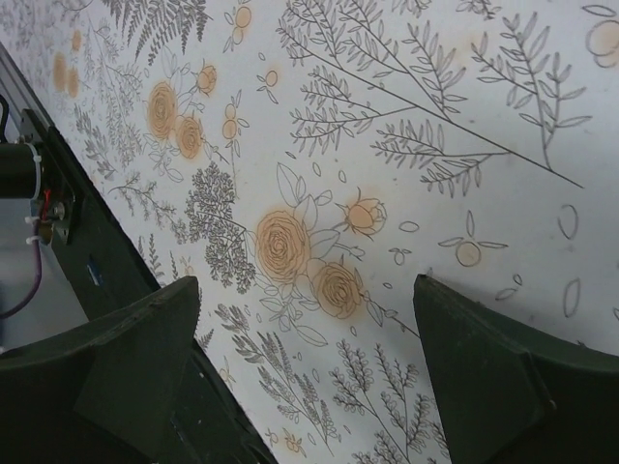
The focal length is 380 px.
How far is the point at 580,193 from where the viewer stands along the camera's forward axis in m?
0.117

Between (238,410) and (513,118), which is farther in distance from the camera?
(238,410)

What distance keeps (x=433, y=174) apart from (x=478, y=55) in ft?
0.144

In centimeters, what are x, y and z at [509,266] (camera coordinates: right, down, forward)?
(7.0, 1.1, 13.2)

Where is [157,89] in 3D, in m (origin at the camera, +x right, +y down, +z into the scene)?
(-0.110, -0.106, 0.272)

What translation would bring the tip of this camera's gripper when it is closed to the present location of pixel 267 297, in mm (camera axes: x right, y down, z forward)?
(-22, 15, 65)

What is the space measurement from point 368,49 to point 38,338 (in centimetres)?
60.4

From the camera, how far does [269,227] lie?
209mm

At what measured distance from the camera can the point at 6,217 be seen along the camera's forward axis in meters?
0.601

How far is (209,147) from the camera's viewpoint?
23.7cm

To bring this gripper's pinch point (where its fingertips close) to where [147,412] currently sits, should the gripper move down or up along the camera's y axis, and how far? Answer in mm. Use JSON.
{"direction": "down", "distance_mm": 28}

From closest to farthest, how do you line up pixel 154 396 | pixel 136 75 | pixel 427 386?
pixel 154 396, pixel 427 386, pixel 136 75

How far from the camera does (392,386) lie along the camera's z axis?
16.7 cm

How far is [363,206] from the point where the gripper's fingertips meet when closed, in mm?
45

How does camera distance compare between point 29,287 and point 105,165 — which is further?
point 29,287

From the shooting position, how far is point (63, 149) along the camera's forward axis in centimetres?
41.0

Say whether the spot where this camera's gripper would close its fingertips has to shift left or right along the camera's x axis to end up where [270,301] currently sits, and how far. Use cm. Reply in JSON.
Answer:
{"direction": "left", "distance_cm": 2.1}

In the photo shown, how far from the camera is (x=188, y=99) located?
0.814 feet

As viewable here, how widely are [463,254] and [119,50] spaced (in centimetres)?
31.1

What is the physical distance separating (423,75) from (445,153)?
0.032 meters

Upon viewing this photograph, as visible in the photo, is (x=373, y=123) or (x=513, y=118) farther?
(x=373, y=123)

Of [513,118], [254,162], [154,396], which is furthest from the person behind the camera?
[254,162]

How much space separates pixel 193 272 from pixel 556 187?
0.215 m

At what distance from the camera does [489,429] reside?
86mm

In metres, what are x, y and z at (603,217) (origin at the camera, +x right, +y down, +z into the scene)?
(0.089, -0.006, 0.114)

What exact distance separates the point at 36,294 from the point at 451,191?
586mm

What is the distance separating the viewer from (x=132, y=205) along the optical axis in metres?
0.310
